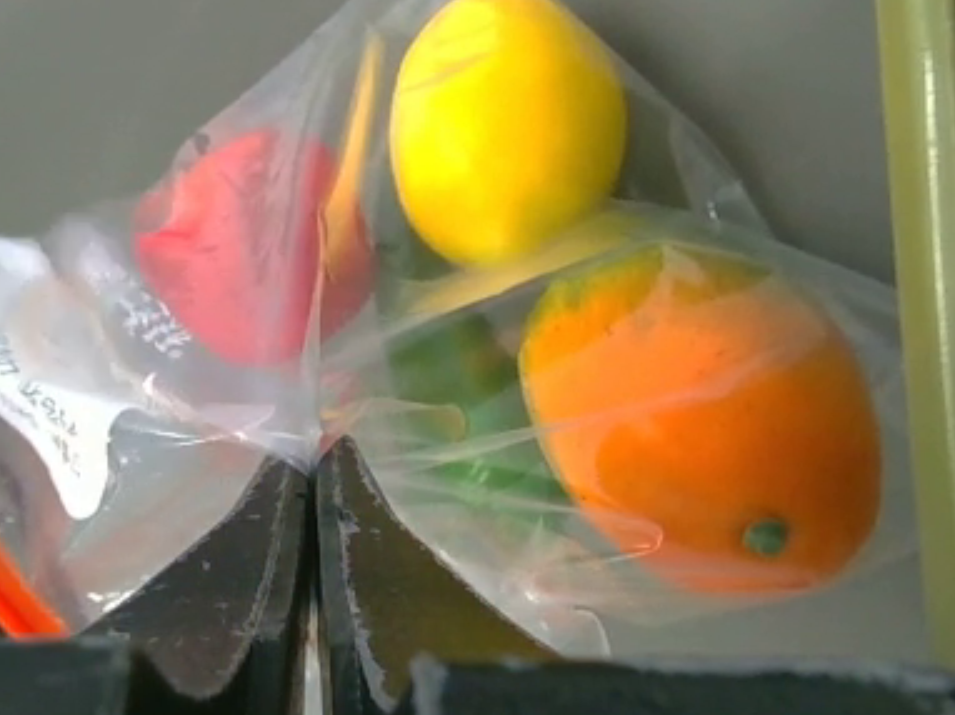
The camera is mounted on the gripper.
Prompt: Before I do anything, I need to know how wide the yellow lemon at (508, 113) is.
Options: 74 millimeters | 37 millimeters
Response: 74 millimeters

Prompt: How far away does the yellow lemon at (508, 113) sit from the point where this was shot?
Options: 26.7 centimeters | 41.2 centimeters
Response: 26.7 centimeters

